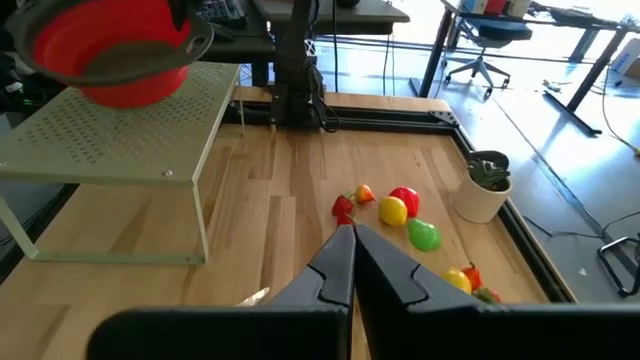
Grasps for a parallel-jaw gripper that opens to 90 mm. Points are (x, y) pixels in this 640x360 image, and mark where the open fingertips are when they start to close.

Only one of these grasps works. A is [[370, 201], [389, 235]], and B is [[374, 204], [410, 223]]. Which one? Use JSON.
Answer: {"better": "B", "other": "slips"}

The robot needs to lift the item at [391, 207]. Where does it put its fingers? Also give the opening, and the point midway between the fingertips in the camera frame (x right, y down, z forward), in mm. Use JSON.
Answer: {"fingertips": [[368, 210], [412, 221]], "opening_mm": 73, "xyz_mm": [106, 59, 536]}

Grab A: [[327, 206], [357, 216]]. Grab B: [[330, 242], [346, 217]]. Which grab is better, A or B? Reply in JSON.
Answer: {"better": "A", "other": "finger_hits_object"}

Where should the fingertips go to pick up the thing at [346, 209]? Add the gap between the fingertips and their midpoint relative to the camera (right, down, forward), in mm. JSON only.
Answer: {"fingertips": [[326, 208], [358, 215]], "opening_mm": 54, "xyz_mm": [27, 53, 536]}

